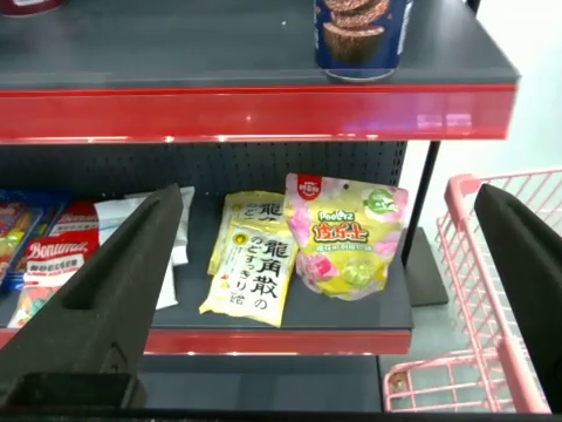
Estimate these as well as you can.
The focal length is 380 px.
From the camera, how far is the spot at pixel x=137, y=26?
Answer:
14.8 in
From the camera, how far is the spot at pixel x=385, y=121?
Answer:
11.2 in
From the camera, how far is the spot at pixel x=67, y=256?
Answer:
25.9 in
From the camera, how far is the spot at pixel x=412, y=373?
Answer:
37.5 in
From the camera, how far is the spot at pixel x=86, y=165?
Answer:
29.6 in
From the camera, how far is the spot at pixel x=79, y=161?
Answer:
29.4 in
